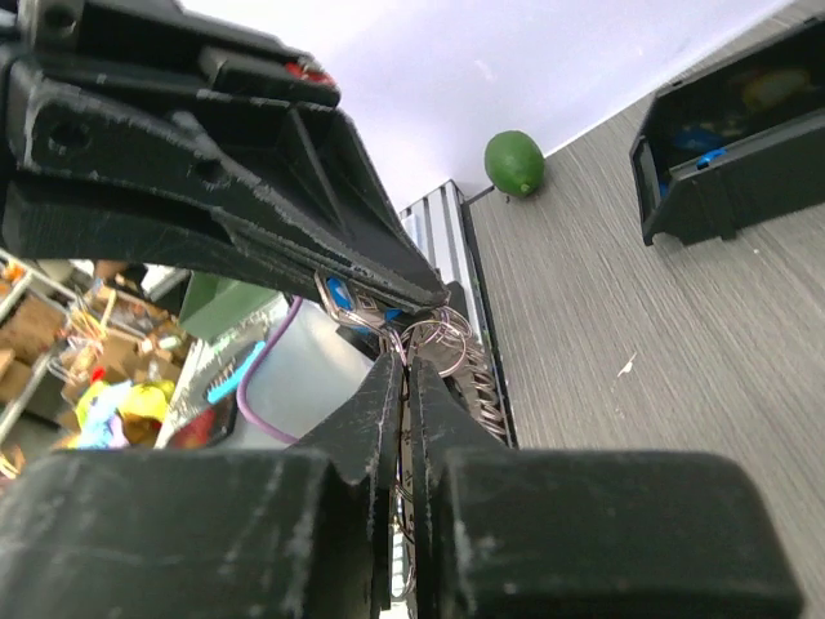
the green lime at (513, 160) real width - 6.4 centimeters
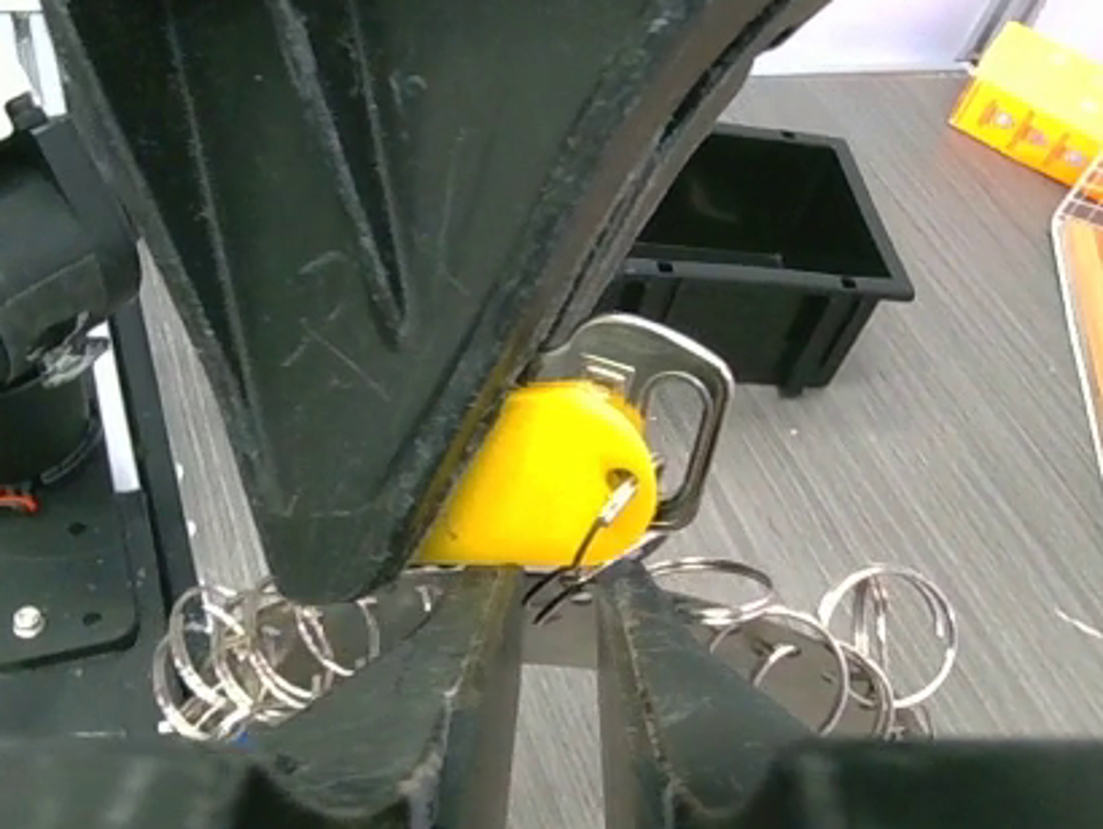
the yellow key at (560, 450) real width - 2.2 centimeters
